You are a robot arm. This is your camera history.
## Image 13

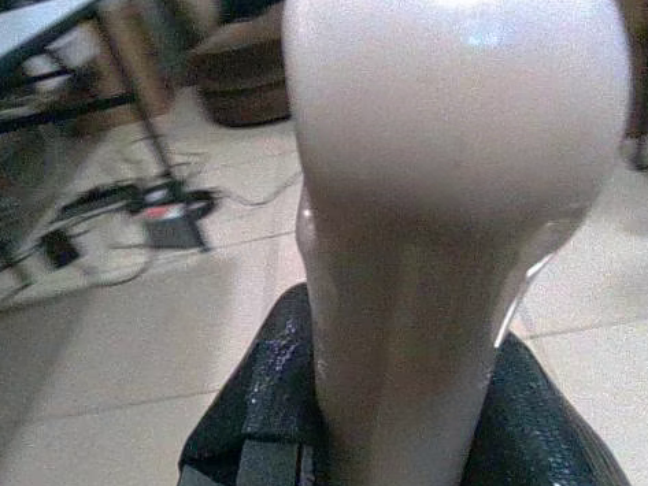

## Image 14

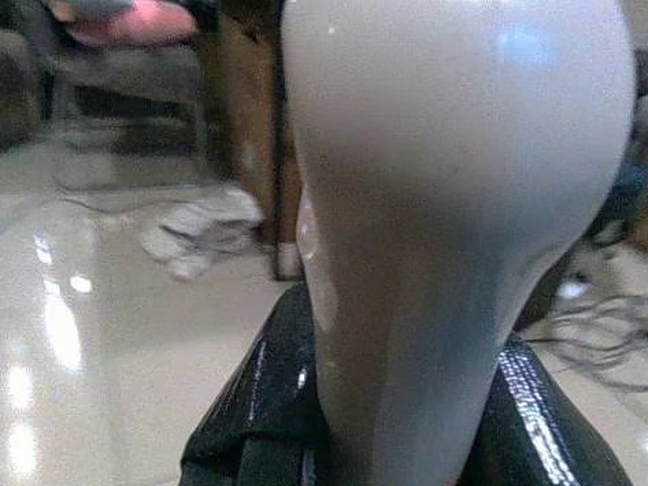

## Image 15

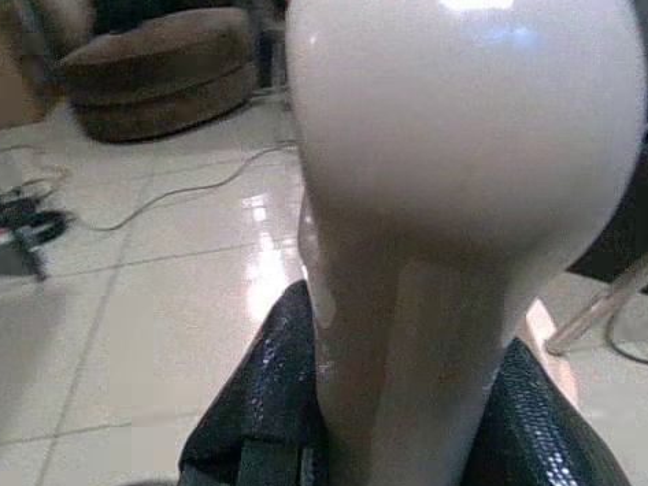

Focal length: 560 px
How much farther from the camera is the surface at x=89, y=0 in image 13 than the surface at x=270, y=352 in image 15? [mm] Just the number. 992
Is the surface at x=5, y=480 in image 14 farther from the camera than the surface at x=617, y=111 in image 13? Yes.
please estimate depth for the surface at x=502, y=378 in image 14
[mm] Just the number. 66
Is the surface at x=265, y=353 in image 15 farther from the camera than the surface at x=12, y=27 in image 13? No.
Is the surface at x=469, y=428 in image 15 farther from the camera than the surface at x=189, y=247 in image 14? No.
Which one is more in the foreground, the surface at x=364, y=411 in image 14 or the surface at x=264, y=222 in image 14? surface at x=364, y=411 in image 14
